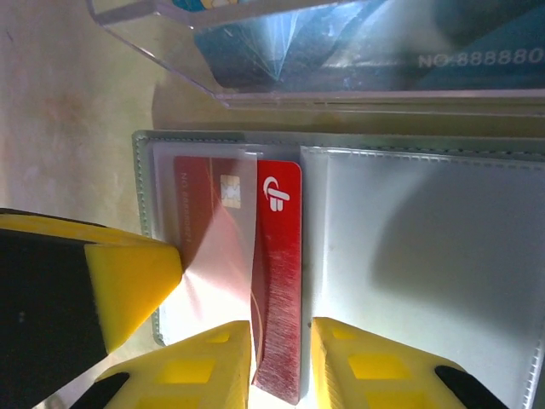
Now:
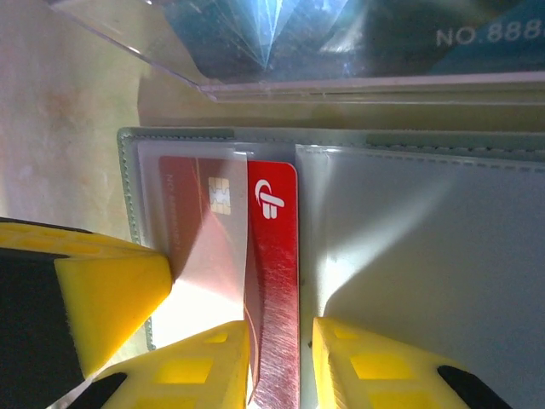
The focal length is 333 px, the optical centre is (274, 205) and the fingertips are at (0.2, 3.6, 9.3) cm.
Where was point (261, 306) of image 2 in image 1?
[266, 290]
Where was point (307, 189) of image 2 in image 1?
[311, 185]
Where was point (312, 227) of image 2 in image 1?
[314, 218]
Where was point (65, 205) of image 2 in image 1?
[73, 204]
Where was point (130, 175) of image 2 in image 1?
[144, 174]
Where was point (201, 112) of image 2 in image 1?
[212, 117]
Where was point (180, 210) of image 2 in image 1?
[193, 205]
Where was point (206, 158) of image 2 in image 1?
[219, 158]
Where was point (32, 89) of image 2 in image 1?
[44, 93]
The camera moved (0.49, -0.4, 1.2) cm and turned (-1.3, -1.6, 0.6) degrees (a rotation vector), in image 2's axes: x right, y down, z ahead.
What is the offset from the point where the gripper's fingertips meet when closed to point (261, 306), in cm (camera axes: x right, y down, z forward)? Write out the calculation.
In image 1: (266, 290)
Lens distortion: small
Without the rotation = (266, 290) rotated by (1.3, 1.6, -0.6) degrees = (276, 282)
Shift in y = 282 - 306 = -24 px
Pixels from centre = 282 - 205 = 77 px
Depth = (focal length · move down - pixels from centre · move ahead) / shift = (333 · (-0.4) - 77 · 1.2) / (-24) = (-133.2 - 92.4) / (-24) = -225.6 / (-24) = 9.4 cm
Right of the camera = (x - centre x) · depth / focal length = (261 - 274) · 9.4 / 333 = -0.4 cm
Down from the camera = (y - centre y) · depth / focal length = (306 - 205) · 9.4 / 333 = 2.9 cm
From the fingertips = (right, down, depth) - fingertips = (-0.4, 2.9, 9.4) - (0.2, 3.6, 9.3) = (-0.6, -0.7, 0.1) cm
Between the fingers? yes
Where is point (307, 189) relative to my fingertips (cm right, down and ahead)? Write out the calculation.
In image 1: (311, 185)
Lens distortion: small
Without the rotation = (311, 185) rotated by (1.3, 1.6, -0.6) degrees = (320, 177)
Shift in x = 320 - 307 = 13 px
Pixels from centre = 320 - 274 = 46 px
Depth = (focal length · move right - pixels from centre · move ahead) / shift = (333 · 0.49 - 46 · 1.2) / 13 = (163.17 - 55.2) / 13 = 107.97 / 13 = 8.3 cm
Right of the camera = (x - centre x) · depth / focal length = (307 - 274) · 8.3 / 333 = 0.8 cm
Down from the camera = (y - centre y) · depth / focal length = (189 - 205) · 8.3 / 333 = -0.4 cm
From the fingertips = (right, down, depth) - fingertips = (0.8, -0.4, 8.3) - (0.2, 3.6, 9.3) = (0.6, -4.0, -1.0) cm
Between the fingers? no
